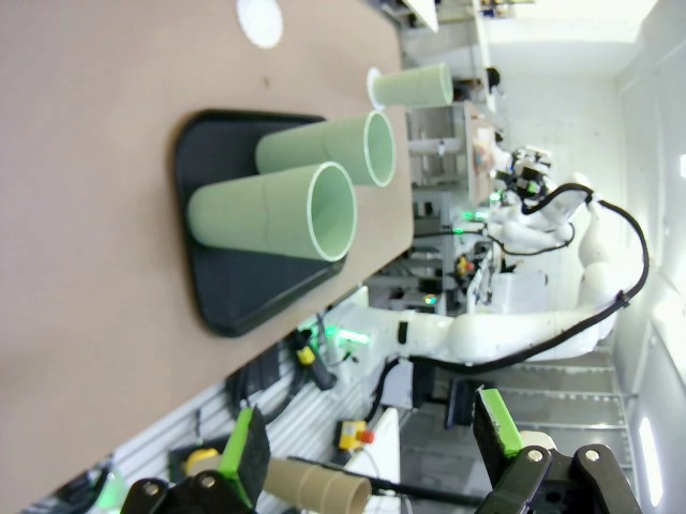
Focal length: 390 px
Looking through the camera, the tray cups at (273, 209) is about 32 centimetres away.
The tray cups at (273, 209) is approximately 7 centimetres in width.
